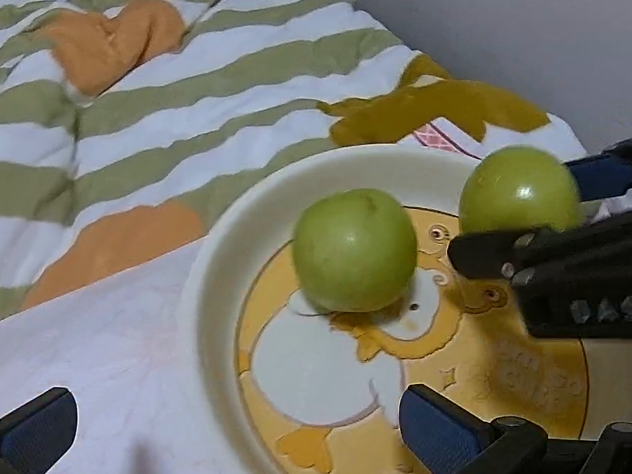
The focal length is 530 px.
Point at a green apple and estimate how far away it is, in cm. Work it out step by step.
Location: (353, 251)
Edge pixels: (292, 250), (417, 250)
Size in pixels = 417 - 292 = 125 px
True size ≈ 5.1 cm
Depth = focal length · true size / size in pixels = 530 · 5.1 / 125 = 21.6 cm
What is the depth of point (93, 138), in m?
0.617
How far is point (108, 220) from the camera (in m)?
0.484
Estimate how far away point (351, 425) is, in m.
0.199
